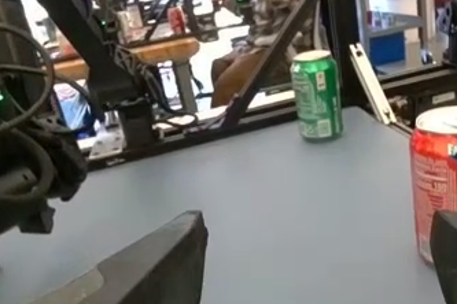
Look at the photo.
Input: Which side of the red can at (454, 143), left or right in the camera view, faces away from the green can at (314, 76)?
Options: right | left
Output: right
Input: Suppose a sheet of paper hides the photo's right half. Would most of the red can at (454, 143) be hidden?
Options: no | yes
Output: yes
